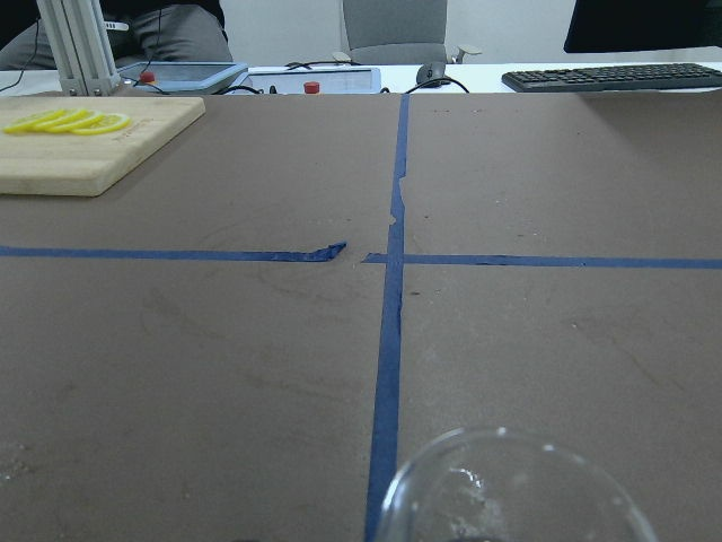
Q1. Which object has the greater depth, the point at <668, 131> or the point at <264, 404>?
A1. The point at <668, 131>

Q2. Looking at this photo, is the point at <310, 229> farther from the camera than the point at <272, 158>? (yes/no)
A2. No

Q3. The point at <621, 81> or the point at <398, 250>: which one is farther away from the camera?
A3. The point at <621, 81>

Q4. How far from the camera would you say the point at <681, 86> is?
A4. 104.5cm

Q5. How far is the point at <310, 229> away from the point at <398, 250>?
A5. 6.7cm

